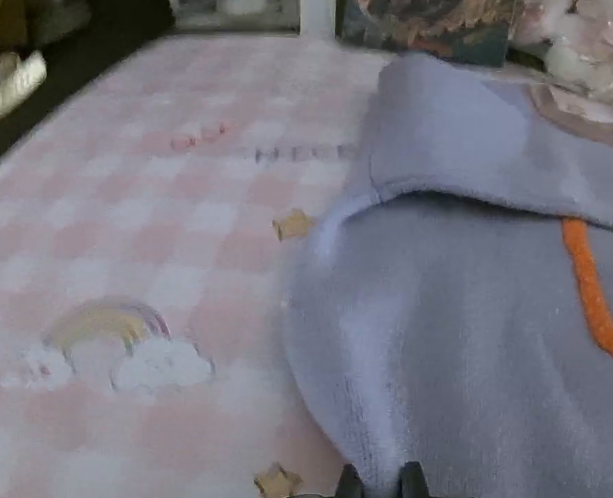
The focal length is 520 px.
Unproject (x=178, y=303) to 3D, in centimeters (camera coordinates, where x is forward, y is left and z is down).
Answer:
(23.2, 5.9, 2.3)

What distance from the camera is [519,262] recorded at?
0.770ft

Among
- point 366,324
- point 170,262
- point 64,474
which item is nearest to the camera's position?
point 64,474

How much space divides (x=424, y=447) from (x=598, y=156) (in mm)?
253

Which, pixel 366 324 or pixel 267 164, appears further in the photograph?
pixel 267 164

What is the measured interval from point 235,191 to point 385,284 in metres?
0.117

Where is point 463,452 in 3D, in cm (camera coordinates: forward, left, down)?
(15.7, -5.2, 6.7)

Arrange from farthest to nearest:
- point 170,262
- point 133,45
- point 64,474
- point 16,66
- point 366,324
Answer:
point 133,45
point 16,66
point 170,262
point 366,324
point 64,474

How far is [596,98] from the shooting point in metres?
0.422

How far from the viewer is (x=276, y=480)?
165mm

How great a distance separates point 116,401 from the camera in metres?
0.193

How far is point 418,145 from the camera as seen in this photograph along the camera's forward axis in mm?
284

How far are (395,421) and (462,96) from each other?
0.238 metres

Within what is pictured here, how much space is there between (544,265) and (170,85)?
0.353 meters

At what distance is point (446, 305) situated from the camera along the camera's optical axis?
0.214 m

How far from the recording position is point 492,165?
28.2cm

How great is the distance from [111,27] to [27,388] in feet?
1.421

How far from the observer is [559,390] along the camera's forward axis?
17.6cm

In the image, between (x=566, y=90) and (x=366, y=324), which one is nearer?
(x=366, y=324)

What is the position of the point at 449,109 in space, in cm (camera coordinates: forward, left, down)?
(31.2, -8.7, -9.1)

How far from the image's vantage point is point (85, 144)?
0.367 metres

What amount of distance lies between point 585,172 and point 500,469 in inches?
8.53

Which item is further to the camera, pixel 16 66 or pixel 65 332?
pixel 16 66
